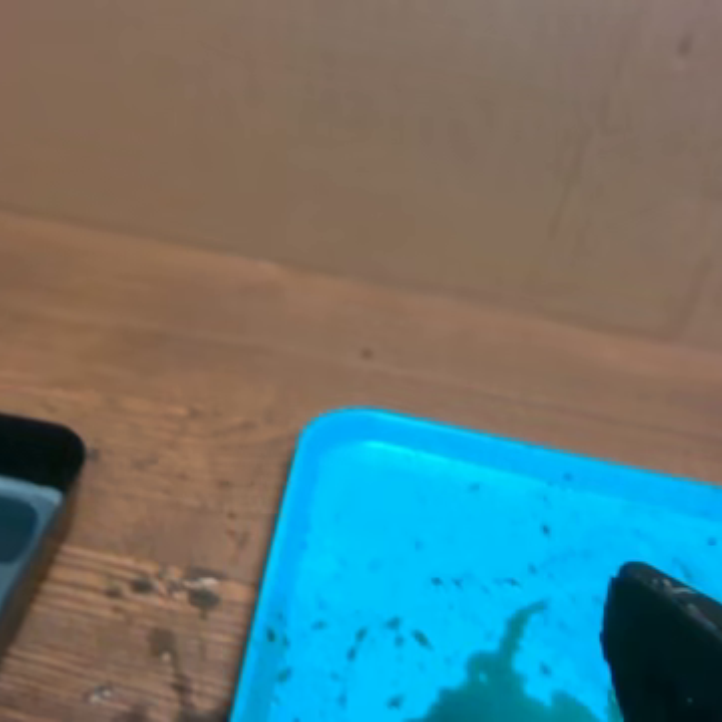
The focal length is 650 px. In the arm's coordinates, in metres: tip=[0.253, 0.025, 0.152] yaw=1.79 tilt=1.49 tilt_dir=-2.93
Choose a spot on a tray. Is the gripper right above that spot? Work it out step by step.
Tray: at (458, 534)
Going straight down, the gripper lands: below the picture
Offset right in the picture: about 0.117 m
Offset up in the picture: about 0.181 m
Picture right, in the arm's axes = (cos(yaw), sin(yaw)) = (cos(1.79), sin(1.79)) = (-0.217, 0.976)
Picture up, in the arm's axes = (-sin(yaw), cos(yaw)) = (-0.976, -0.217)
Move = offset right * picture right + offset up * picture up = 0.117 * (-0.217, 0.976) + 0.181 * (-0.976, -0.217) = (-0.202, 0.075) m
Target = tip + move = (0.253, 0.025) + (-0.202, 0.075) = (0.051, 0.100) m
Distance to move = sqrt((-0.202)^2 + 0.075^2) = 0.215 m
Lined up (within 0.02 m)? 0.215 >= 0.02, so no
